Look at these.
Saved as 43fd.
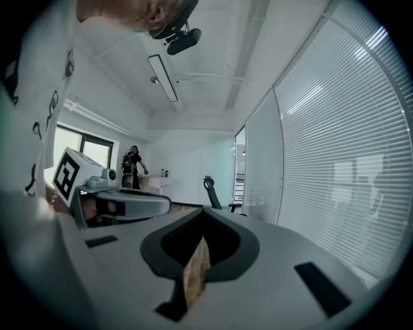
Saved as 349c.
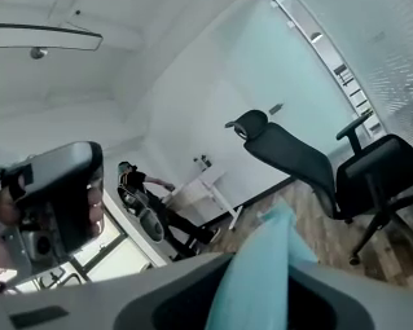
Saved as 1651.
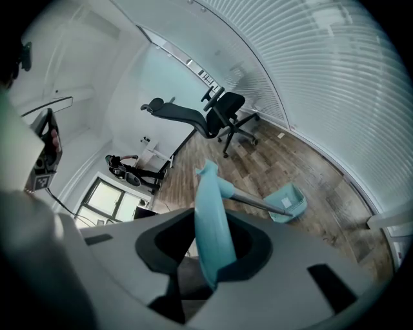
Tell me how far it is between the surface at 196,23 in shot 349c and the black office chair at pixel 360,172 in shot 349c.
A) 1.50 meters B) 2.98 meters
B)
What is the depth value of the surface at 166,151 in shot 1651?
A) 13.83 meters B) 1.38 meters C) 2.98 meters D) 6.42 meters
C)
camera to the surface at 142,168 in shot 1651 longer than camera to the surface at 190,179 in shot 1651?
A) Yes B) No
A)
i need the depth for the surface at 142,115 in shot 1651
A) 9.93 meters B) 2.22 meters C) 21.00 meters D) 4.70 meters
B)
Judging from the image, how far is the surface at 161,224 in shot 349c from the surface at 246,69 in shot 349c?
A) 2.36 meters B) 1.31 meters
A)
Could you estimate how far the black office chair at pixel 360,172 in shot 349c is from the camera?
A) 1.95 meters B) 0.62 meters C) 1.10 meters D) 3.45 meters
B)
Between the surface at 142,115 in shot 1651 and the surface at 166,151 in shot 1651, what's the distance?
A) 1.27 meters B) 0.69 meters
A)
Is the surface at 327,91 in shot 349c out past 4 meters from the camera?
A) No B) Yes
A)
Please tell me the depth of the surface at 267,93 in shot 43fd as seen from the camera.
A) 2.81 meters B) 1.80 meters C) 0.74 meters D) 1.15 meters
D)
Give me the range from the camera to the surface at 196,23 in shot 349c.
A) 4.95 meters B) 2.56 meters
B)
